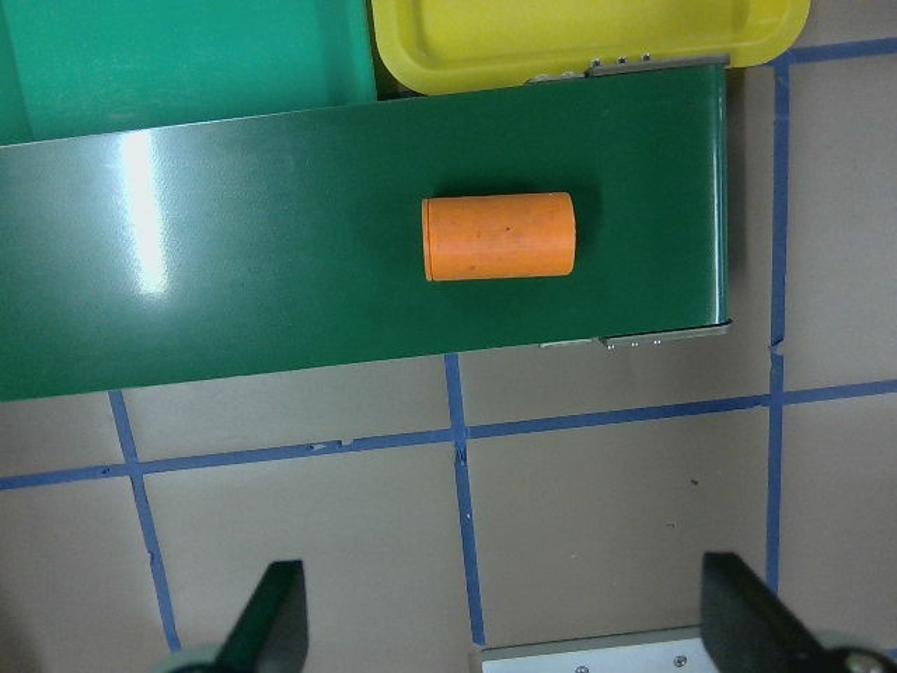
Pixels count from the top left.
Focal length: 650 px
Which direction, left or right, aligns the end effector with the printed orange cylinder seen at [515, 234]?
right

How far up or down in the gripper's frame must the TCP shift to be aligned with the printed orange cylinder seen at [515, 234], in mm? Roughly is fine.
90 millimetres up

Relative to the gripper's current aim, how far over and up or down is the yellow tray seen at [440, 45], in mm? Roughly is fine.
20 millimetres left, 215 millimetres up

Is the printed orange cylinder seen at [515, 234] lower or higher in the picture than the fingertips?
higher

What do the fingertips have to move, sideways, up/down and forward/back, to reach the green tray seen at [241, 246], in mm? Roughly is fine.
135 millimetres left, 86 millimetres up, 231 millimetres forward

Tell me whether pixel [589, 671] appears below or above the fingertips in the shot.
below

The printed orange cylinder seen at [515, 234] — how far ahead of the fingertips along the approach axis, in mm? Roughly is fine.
about 197 millimetres

